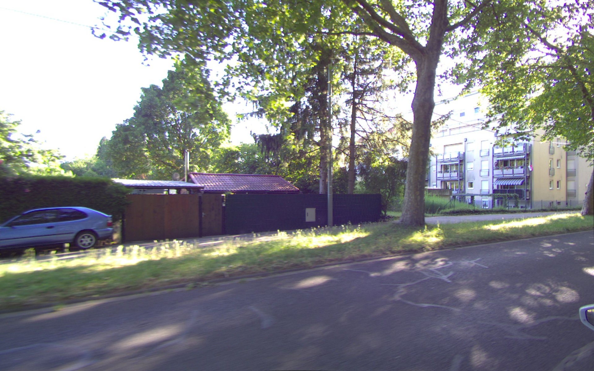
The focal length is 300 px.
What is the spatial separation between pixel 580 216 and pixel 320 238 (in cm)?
1521

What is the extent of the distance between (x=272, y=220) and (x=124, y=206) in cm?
638

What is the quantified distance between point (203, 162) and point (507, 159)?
140ft

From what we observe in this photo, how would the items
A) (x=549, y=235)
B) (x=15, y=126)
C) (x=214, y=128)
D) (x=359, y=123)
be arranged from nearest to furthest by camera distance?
(x=549, y=235) < (x=15, y=126) < (x=359, y=123) < (x=214, y=128)

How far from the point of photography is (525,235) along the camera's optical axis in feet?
32.3

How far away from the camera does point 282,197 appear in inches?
604

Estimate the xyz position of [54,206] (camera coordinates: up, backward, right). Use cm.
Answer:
(-63, -1061, -854)

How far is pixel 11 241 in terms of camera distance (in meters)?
8.76

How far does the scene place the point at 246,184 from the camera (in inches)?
689

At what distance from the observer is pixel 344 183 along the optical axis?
19.8 meters

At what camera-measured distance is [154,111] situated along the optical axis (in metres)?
30.6

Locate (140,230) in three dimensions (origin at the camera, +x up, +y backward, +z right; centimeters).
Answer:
(-164, -1221, -636)

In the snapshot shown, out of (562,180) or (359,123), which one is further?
(562,180)

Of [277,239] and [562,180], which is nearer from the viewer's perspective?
[277,239]

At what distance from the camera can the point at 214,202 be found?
539 inches

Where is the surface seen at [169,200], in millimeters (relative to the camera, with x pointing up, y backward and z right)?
(-498, -12801, -5451)

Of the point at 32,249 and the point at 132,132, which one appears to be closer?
the point at 32,249

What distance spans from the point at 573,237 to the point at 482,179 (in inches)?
1502

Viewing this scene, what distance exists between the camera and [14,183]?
33.6ft

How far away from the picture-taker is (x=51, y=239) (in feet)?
30.6

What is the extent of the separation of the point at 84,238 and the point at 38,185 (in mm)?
2822

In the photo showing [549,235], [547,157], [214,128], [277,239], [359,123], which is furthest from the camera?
[547,157]

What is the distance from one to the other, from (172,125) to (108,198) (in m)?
24.2
